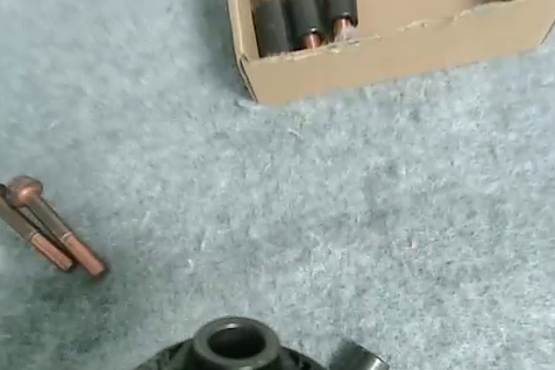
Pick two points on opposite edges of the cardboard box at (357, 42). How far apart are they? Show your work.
Real span ≈ 16.3 cm
Edges: (233, 42), (541, 42)
Apparent span = 541 - 233 = 308 px
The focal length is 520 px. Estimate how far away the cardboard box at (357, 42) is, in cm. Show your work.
Distance = focal length * real span / apparent span = 520 * 16.3 / 308 = 27.5 cm
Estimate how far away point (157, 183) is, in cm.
30.2
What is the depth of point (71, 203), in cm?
30.8
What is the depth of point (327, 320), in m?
0.269
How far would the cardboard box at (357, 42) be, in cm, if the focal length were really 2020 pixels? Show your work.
Distance = focal length * real span / apparent span = 2020 * 16.3 / 308 = 106.9 cm
